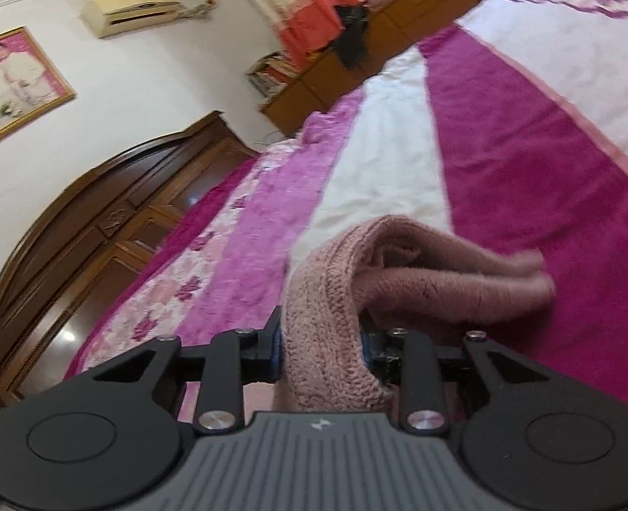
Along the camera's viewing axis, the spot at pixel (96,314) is 41.9 inches out.
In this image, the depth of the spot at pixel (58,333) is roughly 37.7 inches.
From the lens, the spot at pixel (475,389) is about 2.8 inches away.
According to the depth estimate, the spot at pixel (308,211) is 28.1 inches from the camera.
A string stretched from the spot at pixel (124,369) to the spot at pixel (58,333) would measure 48.6 inches.
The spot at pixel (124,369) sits 3.0 inches from the camera.
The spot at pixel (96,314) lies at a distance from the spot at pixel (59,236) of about 15.0 inches.
